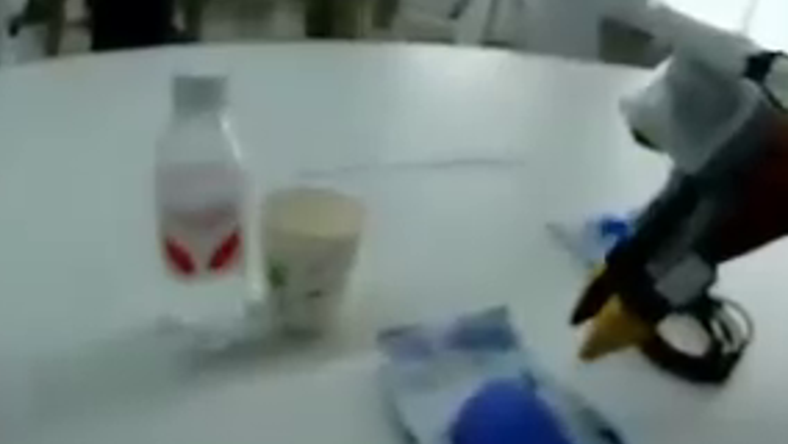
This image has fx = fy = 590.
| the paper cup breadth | 2.2 inches. |
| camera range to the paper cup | 13.8 inches. |
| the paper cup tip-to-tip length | 3.8 inches. |
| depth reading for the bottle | 11.4 inches. |
